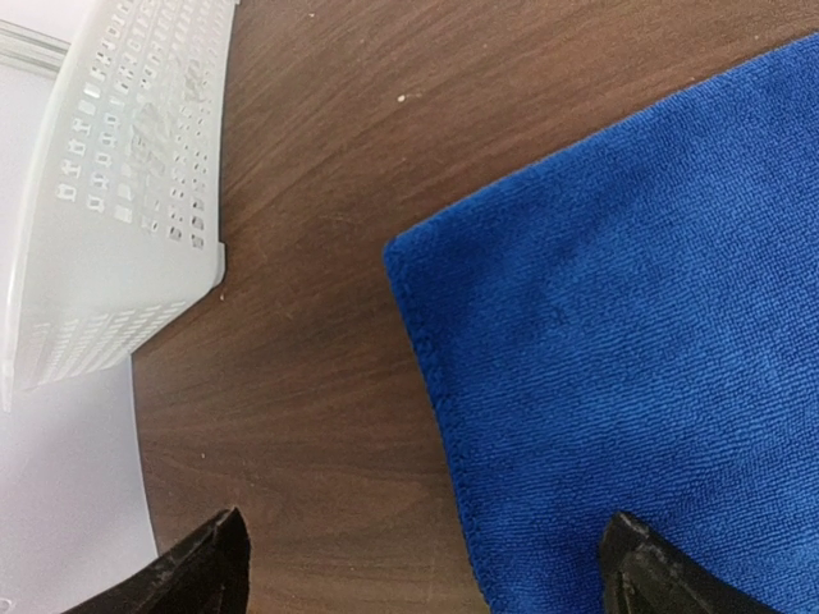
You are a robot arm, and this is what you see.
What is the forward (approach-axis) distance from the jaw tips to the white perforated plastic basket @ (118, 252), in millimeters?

Roughly 75 millimeters ahead of the tips.

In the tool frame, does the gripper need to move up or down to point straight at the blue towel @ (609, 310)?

You'd move up.

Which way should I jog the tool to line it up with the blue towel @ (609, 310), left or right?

Confirmed: right.

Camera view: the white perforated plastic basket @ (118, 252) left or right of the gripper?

My answer: left.

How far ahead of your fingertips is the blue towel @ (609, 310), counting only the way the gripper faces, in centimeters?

Roughly 2.8 centimeters ahead of the tips.

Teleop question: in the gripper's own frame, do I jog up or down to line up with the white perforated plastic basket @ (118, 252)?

Move the gripper up.

